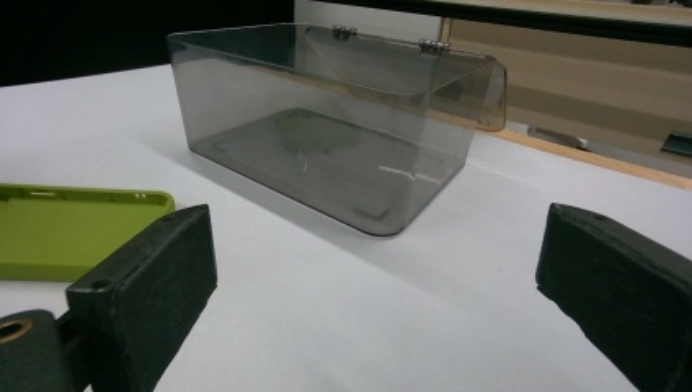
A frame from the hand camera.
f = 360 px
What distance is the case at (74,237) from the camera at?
Around 21.2 cm

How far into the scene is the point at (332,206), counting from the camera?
Around 24.6 cm

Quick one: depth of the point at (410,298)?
Around 19.5 cm

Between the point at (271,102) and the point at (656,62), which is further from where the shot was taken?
The point at (656,62)

